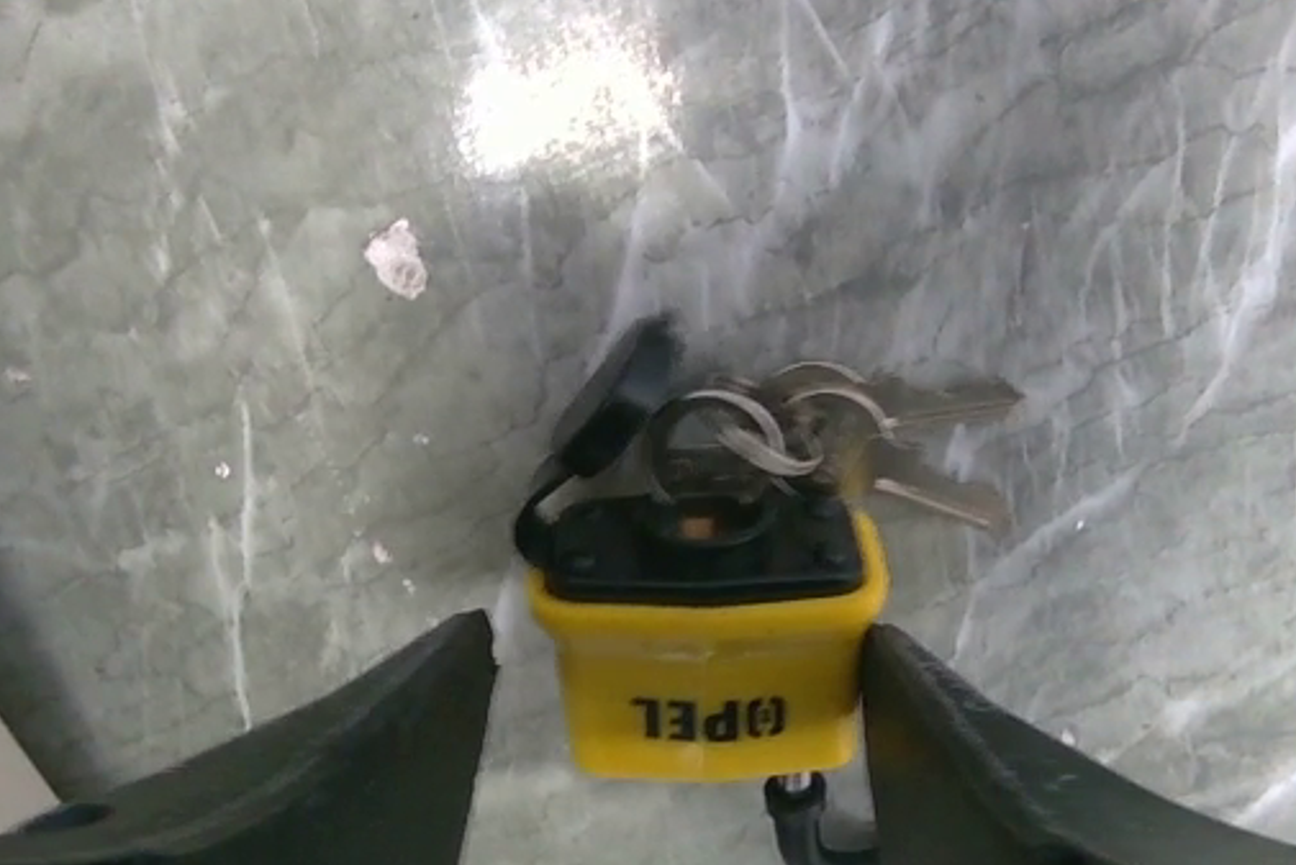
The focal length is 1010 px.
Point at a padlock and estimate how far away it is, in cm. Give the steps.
Pixel: (704, 617)
Edges: (529, 596), (862, 513)
Size in the image = sqrt((862 - 529)^2 + (596 - 513)^2) = 343 px
Physical size ≈ 4.9 cm
Distance from the camera = focal length * physical size / size in the image = 1010 * 4.9 / 343 = 14.4 cm
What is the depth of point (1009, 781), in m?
0.086
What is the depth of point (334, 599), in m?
0.168
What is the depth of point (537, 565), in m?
0.139
